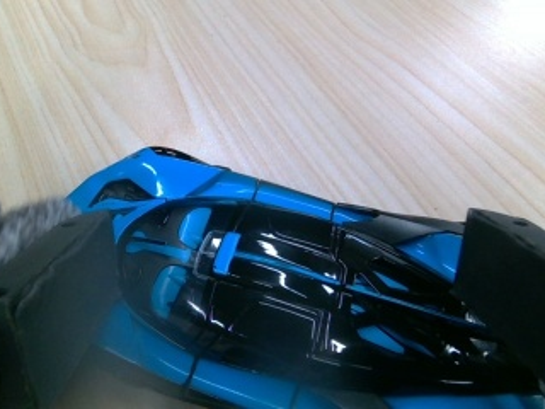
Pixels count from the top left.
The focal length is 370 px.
distance from the car at (285, 290) to the surface at (48, 36) is roughly 18.4 cm
Seen from the camera, the car at (285, 290) lies at a depth of 8.8 cm.
The distance between the lens and the surface at (447, 377) is 8.5 cm.
The z-distance from the camera to the surface at (48, 36) is 18.1 cm.
From where the picture was taken, the surface at (288, 290) is about 8.8 cm away.
The surface at (232, 218) lies at roughly 10.6 cm from the camera.
Seen from the camera, the surface at (465, 21) lies at a depth of 21.1 cm.
